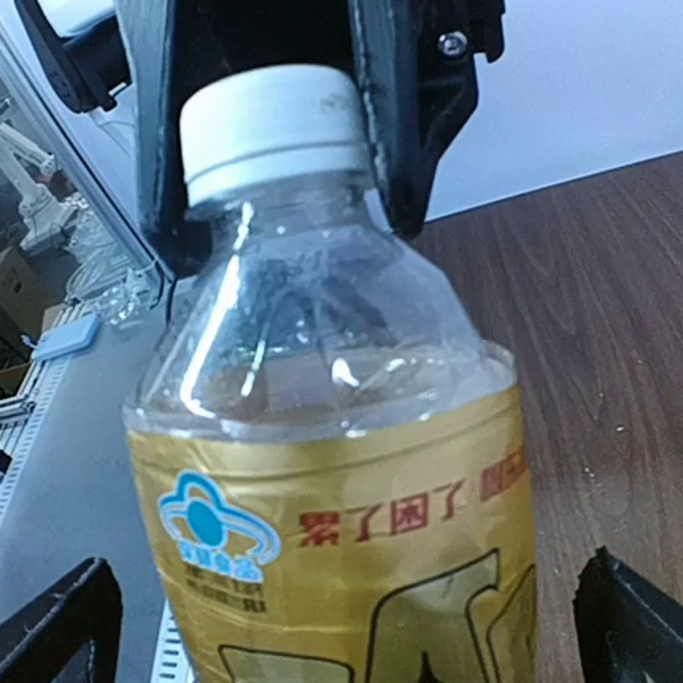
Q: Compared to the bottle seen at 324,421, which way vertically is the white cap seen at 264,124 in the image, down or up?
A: up
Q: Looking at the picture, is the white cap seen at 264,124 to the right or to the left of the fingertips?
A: left
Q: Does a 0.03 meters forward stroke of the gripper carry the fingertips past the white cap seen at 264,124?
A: yes
